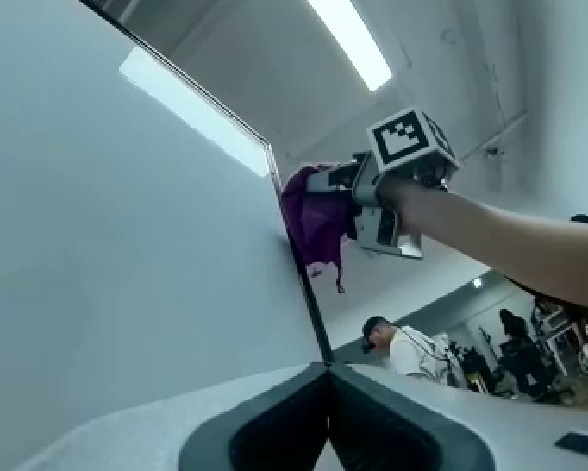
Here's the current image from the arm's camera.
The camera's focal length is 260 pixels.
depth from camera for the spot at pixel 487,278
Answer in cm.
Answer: 354.9cm
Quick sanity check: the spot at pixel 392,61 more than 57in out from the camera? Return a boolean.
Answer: true
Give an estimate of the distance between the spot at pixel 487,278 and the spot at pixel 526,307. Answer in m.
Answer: 0.885m
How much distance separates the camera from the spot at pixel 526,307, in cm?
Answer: 323.1cm
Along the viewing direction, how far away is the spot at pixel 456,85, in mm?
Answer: 2107mm
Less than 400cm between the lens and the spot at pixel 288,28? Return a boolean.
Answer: true
